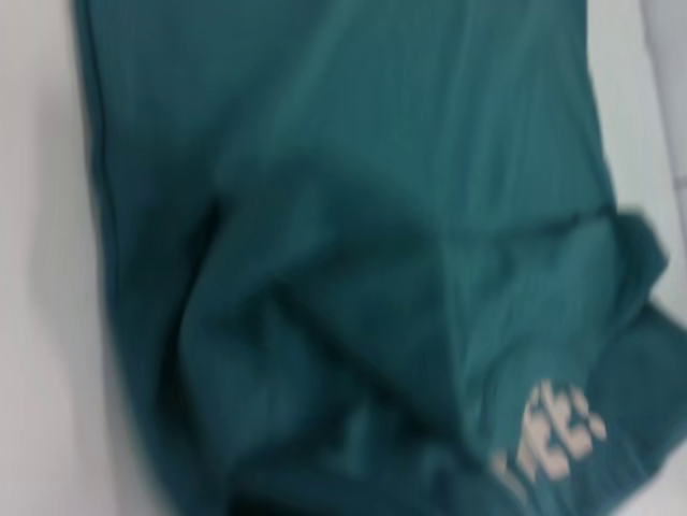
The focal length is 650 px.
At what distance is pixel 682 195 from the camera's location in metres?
0.833

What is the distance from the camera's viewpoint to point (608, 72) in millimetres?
670

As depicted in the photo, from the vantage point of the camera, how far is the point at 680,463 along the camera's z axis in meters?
0.629

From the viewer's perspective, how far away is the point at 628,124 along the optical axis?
0.700 metres

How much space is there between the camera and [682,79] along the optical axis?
0.836 metres

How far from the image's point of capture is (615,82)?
2.253 feet

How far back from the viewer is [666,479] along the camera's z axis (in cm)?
58.6

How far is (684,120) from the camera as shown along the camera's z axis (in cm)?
83.4

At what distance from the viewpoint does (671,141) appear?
2.753 feet
